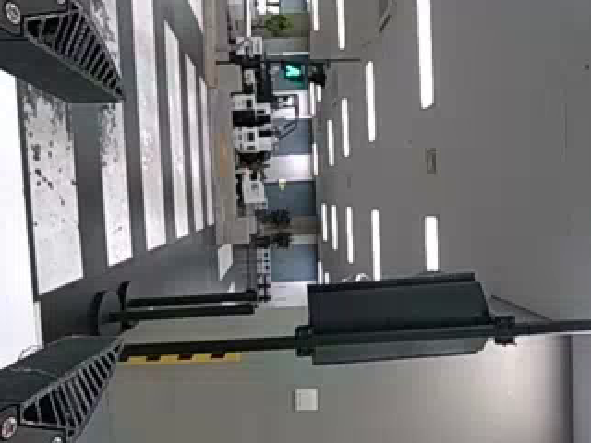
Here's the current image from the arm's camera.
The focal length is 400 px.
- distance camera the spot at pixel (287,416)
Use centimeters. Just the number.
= 229.3
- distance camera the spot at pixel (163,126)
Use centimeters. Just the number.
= 375.0
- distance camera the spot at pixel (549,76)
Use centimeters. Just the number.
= 242.1
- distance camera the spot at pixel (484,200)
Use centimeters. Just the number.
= 321.9
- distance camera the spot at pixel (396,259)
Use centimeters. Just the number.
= 561.3
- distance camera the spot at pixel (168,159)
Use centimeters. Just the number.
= 388.9
